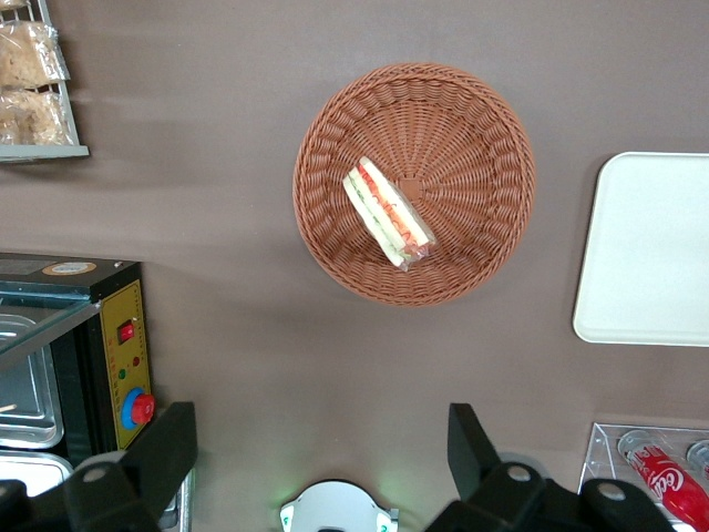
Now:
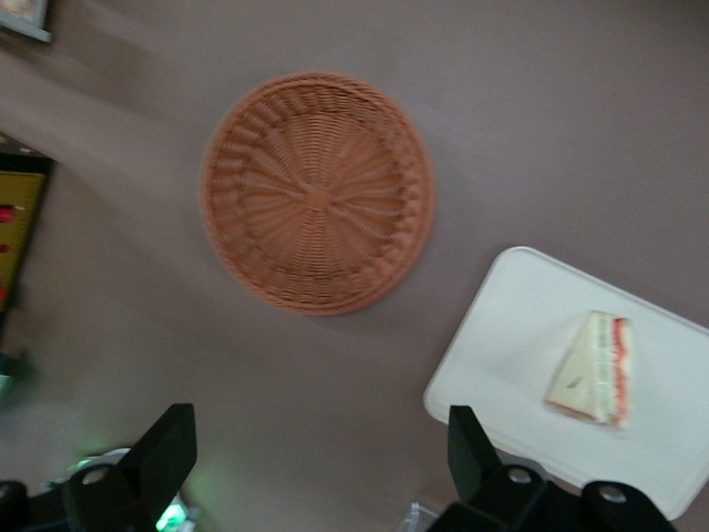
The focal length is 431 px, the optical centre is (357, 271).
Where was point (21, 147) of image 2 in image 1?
[114, 264]
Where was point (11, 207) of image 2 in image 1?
[130, 322]
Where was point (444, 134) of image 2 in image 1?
[506, 78]
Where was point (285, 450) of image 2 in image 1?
hidden
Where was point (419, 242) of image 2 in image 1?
[530, 191]
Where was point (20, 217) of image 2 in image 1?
[137, 327]
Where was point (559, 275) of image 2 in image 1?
[664, 164]
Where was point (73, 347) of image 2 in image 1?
[229, 419]
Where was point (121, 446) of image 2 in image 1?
[310, 484]
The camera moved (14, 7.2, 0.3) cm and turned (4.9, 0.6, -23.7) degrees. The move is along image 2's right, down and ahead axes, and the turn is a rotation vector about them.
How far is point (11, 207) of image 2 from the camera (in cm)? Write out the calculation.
In image 1: (130, 322)
Lens distortion: small
Corrected for the turn = (130, 322) rotated by (-4.9, -0.6, 23.7) degrees = (114, 261)
Shift in x = 114 − 11 = 103 px
Pixels from centre = 114 − 357 = -243 px
Depth = (focal length × move right − pixels from centre × move ahead) ÷ shift = (431 × 14 − (-243) × 0.3) ÷ 103 = (6034 − (-72.9)) ÷ 103 = 6106.9 ÷ 103 = 59.3 cm
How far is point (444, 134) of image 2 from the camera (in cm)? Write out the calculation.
In image 1: (506, 78)
Lens distortion: small
Corrected for the turn = (506, 78) rotated by (-4.9, -0.6, 23.7) degrees = (553, 192)
Shift in x = 553 − 444 = 109 px
Pixels from centre = 553 − 357 = 196 px
Depth = (focal length × move right − pixels from centre × move ahead) ÷ shift = (431 × 14 − 196 × 0.3) ÷ 109 = (6034 − 58.8) ÷ 109 = 5975.2 ÷ 109 = 54.8 cm
